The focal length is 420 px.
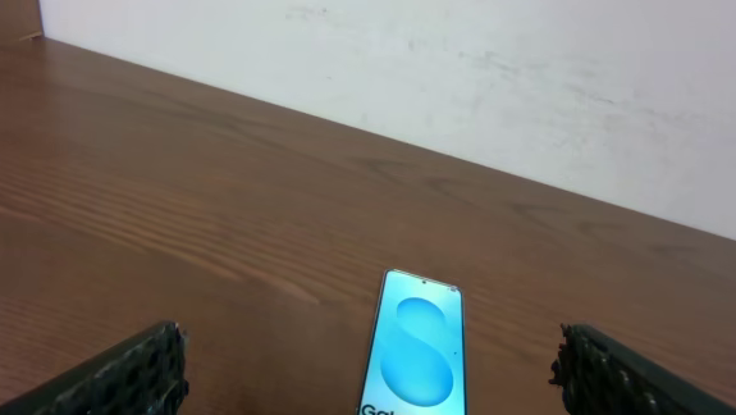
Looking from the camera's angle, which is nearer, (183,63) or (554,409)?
(554,409)

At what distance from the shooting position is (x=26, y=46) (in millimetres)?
560

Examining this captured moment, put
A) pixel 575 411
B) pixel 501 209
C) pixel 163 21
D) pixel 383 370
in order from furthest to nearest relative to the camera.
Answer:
pixel 163 21, pixel 501 209, pixel 383 370, pixel 575 411

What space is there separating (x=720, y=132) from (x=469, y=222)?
39.3 centimetres

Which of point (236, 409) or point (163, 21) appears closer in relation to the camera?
point (236, 409)

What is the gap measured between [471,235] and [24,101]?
50.7cm

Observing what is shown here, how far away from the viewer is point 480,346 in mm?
326

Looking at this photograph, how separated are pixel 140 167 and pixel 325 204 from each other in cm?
18.4

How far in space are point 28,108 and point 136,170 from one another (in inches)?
6.40

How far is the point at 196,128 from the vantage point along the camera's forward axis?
493 mm

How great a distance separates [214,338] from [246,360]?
26 mm

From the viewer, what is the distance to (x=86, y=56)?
58.2cm

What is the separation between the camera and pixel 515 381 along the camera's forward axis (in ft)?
1.005

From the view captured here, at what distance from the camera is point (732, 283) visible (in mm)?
516

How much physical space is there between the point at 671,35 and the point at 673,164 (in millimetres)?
183

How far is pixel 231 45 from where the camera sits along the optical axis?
58.3 cm

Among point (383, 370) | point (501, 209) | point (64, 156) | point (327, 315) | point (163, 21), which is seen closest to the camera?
point (383, 370)

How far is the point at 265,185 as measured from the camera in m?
0.433

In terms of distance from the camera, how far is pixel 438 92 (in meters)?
0.579

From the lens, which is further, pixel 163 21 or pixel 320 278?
pixel 163 21

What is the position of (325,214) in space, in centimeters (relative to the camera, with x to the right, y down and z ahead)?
(-4.2, 0.7, 41.7)

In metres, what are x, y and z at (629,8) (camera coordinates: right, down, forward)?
(0.320, -0.244, 0.498)

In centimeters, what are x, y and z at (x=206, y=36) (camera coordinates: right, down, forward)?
(-22.7, -24.1, 58.0)
